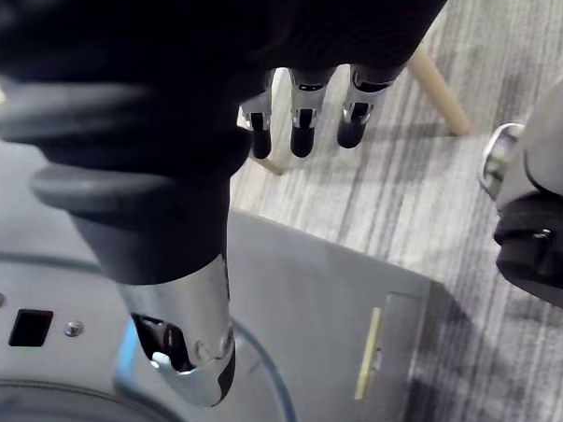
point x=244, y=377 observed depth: 21.8 cm.
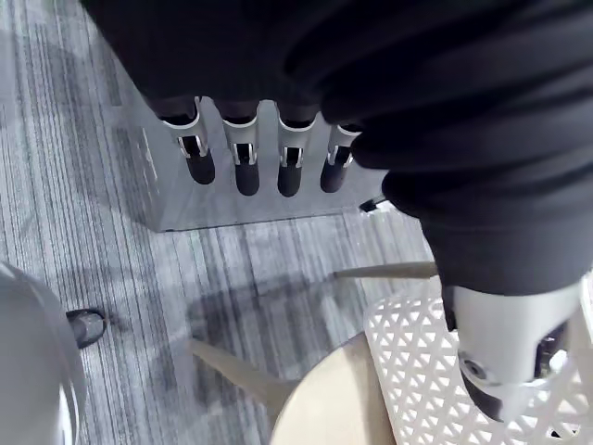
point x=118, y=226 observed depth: 53.7 cm.
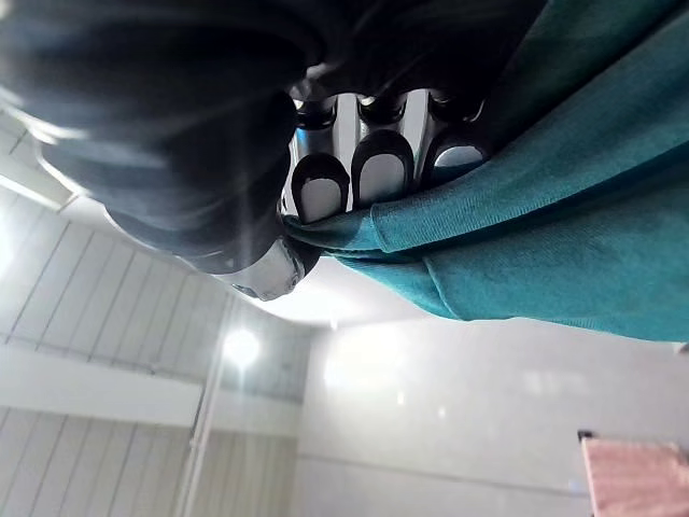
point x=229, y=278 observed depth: 9.1 cm.
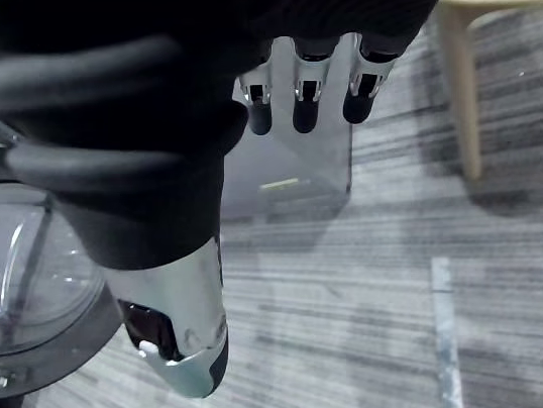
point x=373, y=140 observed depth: 71.2 cm.
